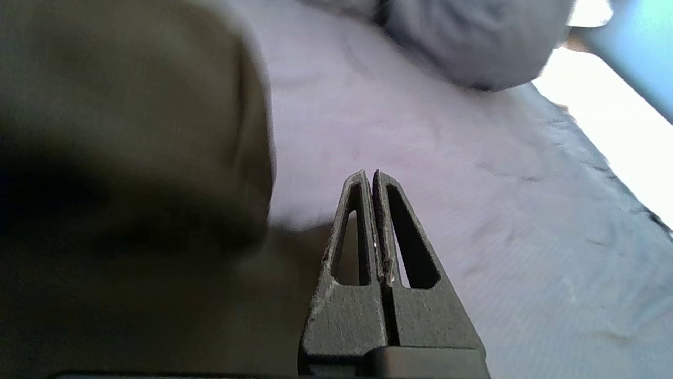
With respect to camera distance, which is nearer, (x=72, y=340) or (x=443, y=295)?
(x=443, y=295)

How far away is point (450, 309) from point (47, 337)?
15.5 cm

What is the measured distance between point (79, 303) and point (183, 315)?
1.67 inches

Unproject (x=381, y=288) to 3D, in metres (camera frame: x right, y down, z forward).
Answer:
(0.010, 0.023, 0.080)

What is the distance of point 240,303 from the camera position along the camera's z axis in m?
0.171

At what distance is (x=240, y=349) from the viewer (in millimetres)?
159

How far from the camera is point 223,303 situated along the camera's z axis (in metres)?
0.168

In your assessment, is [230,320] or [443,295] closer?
[443,295]

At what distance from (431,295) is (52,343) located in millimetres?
150

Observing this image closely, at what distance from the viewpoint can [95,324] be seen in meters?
0.141

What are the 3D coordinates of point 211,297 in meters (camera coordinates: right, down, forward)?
(-0.064, 0.053, 0.168)

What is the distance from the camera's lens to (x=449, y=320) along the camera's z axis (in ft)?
0.238

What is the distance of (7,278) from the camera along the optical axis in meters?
0.136

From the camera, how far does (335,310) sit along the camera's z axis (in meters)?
0.073

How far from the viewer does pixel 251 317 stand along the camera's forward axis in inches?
6.68
